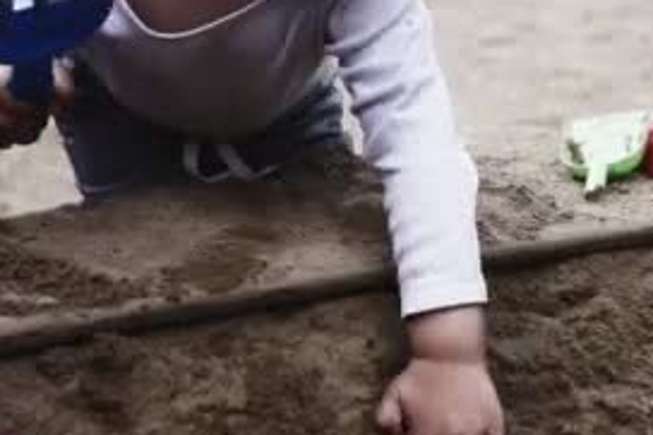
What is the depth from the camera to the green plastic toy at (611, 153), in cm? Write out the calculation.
Edges: (561, 153), (646, 152)
Physical size parallel to the image plane ≈ 12.2 cm
Size in pixels = √((646 − 561)² + (153 − 152)²) = 85 px
Focal length ≈ 1920 px
Distance = focal length × physical size ÷ size in pixels = 1920 × 12.2 ÷ 85 = 275.6 cm
